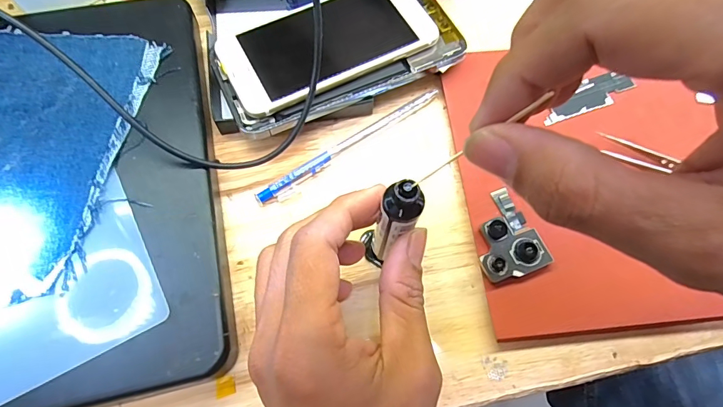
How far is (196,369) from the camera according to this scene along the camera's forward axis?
202 mm

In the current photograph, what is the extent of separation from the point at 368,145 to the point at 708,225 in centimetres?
19.6

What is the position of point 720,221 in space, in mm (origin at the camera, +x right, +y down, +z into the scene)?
(82, 4, 96)

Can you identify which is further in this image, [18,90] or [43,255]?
[18,90]

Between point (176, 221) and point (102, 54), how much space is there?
4.92 inches

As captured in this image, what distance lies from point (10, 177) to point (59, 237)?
50mm

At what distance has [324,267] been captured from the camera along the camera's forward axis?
0.158 m

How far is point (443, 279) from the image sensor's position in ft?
0.801

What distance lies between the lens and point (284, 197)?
0.846 feet

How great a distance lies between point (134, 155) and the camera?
24.3 cm

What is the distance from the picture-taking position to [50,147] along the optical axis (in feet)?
0.779

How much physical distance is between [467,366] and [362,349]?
9.2 cm

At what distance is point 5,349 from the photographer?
0.654 ft

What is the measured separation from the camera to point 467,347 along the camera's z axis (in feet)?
0.754

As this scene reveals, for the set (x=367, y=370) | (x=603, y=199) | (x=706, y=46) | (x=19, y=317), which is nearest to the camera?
(x=706, y=46)

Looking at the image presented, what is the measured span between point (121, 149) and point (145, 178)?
24 millimetres

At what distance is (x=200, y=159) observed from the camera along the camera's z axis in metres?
0.241

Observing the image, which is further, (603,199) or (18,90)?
(18,90)

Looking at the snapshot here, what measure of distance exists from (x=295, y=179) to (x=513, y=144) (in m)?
0.165

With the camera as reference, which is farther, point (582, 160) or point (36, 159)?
point (36, 159)

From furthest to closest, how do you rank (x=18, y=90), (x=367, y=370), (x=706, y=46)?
1. (x=18, y=90)
2. (x=367, y=370)
3. (x=706, y=46)

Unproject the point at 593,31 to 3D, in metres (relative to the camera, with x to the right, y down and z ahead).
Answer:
(0.051, -0.038, 0.093)

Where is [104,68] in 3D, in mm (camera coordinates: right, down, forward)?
(-160, -84, 260)
